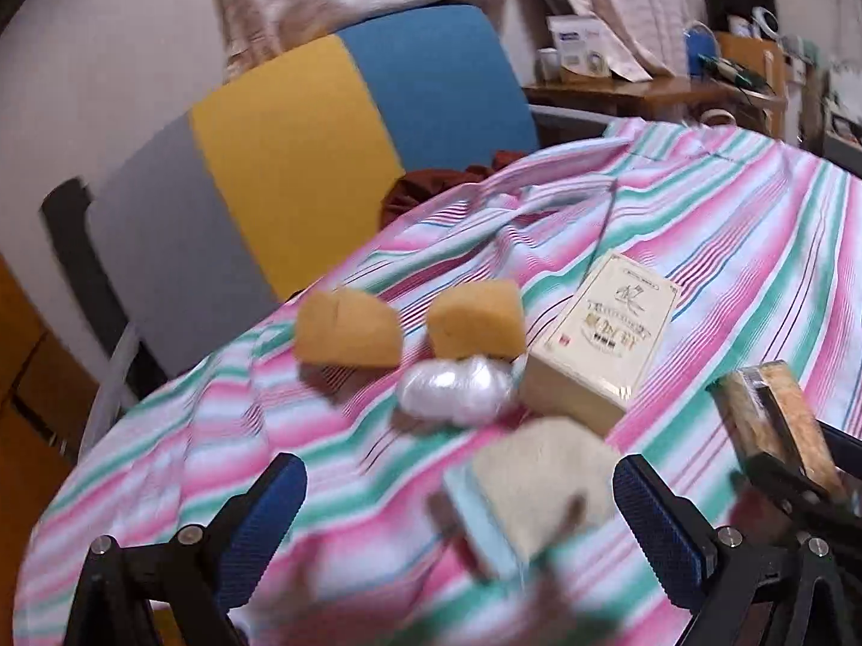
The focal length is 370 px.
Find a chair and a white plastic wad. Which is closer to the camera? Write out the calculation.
Chair: pixel (318, 139), depth ≈ 64.3 cm
White plastic wad: pixel (456, 391), depth ≈ 19.2 cm
Comparison: 19.2 < 64.3
Closer: white plastic wad
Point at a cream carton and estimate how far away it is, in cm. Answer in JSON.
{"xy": [606, 343], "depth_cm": 16.2}
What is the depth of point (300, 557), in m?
0.169
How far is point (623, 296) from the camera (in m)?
0.180
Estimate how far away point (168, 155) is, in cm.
53.2
